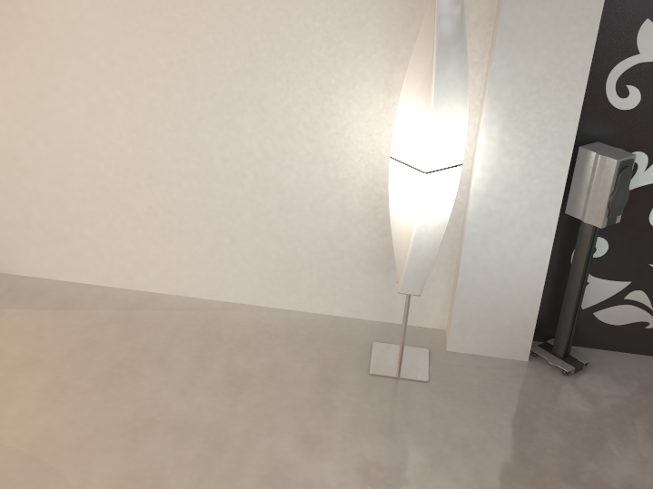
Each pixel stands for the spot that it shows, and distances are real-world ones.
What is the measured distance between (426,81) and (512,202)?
79 centimetres

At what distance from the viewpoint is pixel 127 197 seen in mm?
4166

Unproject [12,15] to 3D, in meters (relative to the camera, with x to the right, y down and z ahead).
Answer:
(-1.52, -1.11, 3.81)

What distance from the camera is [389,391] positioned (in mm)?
3758

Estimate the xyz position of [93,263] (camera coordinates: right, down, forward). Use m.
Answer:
(-1.28, 0.11, 4.37)

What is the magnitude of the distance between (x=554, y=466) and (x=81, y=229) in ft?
8.61

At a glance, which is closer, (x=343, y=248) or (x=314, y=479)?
(x=314, y=479)

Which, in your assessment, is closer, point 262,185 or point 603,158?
point 603,158

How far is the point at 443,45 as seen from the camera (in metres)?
3.21

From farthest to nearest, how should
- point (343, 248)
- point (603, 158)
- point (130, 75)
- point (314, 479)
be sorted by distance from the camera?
point (343, 248), point (130, 75), point (603, 158), point (314, 479)

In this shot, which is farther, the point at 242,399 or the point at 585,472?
the point at 242,399

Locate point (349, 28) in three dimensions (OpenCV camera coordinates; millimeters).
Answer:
(103, -984, 3656)

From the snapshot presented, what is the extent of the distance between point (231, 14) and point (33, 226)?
1.63 meters

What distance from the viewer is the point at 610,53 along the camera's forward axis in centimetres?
358

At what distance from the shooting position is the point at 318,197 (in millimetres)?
4036

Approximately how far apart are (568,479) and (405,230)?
121cm

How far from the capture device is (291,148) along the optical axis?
3941 mm

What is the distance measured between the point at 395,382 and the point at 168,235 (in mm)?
1414

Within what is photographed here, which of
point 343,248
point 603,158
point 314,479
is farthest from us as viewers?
point 343,248

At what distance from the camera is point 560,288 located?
4097mm

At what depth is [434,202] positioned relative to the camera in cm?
349

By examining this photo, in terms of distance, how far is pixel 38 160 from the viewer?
4134 mm

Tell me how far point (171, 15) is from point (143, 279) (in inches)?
57.2
